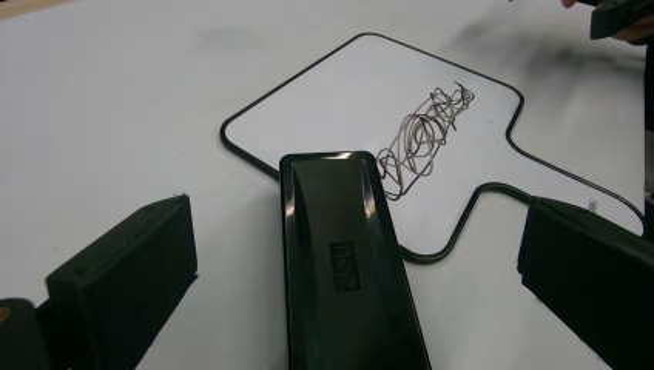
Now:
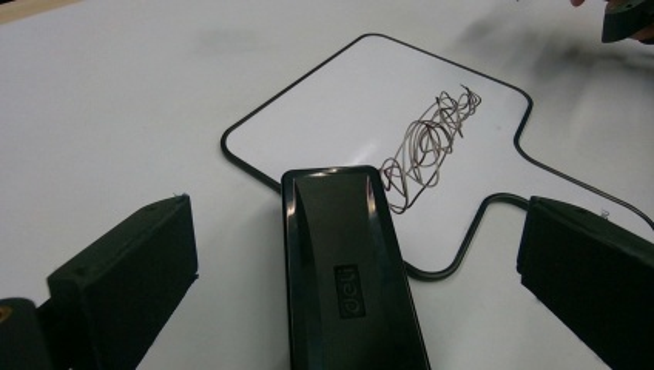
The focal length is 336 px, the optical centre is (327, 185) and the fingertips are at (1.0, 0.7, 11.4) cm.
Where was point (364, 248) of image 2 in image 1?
[360, 229]
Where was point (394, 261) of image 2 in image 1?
[390, 244]
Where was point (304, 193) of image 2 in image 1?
[302, 176]
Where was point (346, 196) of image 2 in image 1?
[343, 179]
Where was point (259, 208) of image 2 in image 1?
[258, 194]
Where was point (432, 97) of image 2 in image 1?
[426, 93]
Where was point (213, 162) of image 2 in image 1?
[212, 150]
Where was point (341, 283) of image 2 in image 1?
[337, 259]
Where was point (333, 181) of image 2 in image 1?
[330, 164]
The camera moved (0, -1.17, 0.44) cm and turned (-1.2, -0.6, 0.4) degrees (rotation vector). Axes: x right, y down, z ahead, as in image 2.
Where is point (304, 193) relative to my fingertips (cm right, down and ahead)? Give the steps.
Match in image 1: (302, 176)
Lens distortion: small
Corrected for the turn = (302, 176) rotated by (1.2, 0.6, -0.4) degrees = (305, 169)
Shift in y = 169 − 193 = -24 px
Pixels from centre = 169 − 185 = -16 px
Depth = (focal length × move down − pixels from centre × move ahead) / shift = (336 × (-1.17) − (-16) × 0.44) / (-24) = (-393.12 − (-7.04)) / (-24) = -386.08 / (-24) = 16.1 cm
Right of the camera = (x − centre x) × depth / focal length = (304 − 327) × 16.1 / 336 = -1.1 cm
Down from the camera = (y − centre y) × depth / focal length = (193 − 185) × 16.1 / 336 = 0.4 cm
From the fingertips = (right, down, depth) − fingertips = (-1.1, 0.4, 16.1) − (1.0, 0.7, 11.4) = (-2.1, -0.3, 4.7) cm
If I closed now, would that point be between the fingertips? no
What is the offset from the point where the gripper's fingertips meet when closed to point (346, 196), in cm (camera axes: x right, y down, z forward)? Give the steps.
Match in image 1: (343, 179)
Lens distortion: small
Corrected for the turn = (343, 179) rotated by (1.2, 0.6, -0.4) degrees = (346, 172)
Shift in y = 172 − 196 = -24 px
Pixels from centre = 172 − 185 = -13 px
Depth = (focal length × move down − pixels from centre × move ahead) / shift = (336 × (-1.17) − (-13) × 0.44) / (-24) = (-393.12 − (-5.72)) / (-24) = -387.4 / (-24) = 16.1 cm
Right of the camera = (x − centre x) × depth / focal length = (346 − 327) × 16.1 / 336 = 0.9 cm
Down from the camera = (y − centre y) × depth / focal length = (196 − 185) × 16.1 / 336 = 0.5 cm
From the fingertips = (right, down, depth) − fingertips = (0.9, 0.5, 16.1) − (1.0, 0.7, 11.4) = (-0.1, -0.2, 4.7) cm
If I closed now, would that point be between the fingertips? no
